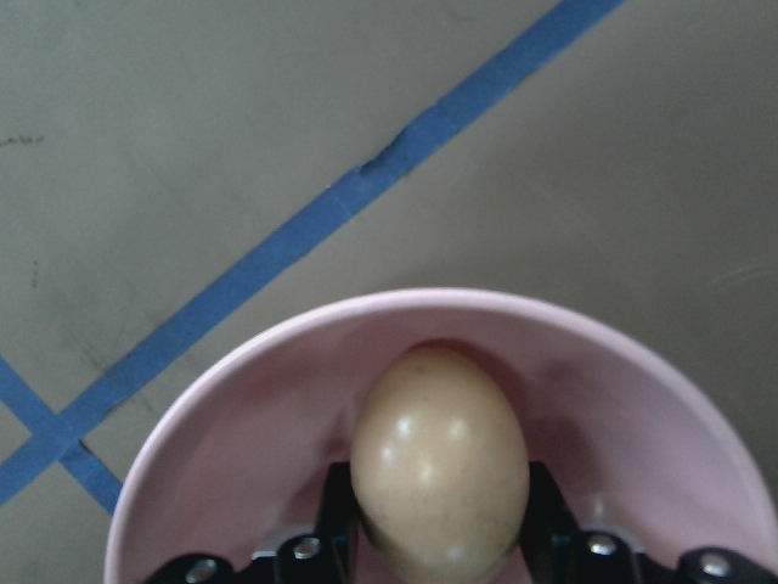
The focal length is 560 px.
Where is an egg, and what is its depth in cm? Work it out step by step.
Location: (439, 453)
Opposite edges: (350, 465), (528, 465)
Span in pixels = 528 − 350 = 178 px
Physical span ≈ 4.3 cm
Depth = focal length × physical span / span in pixels = 560 × 4.3 / 178 = 13.5 cm
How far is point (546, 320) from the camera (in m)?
0.10
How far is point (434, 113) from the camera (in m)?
0.15
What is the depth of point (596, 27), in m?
0.14
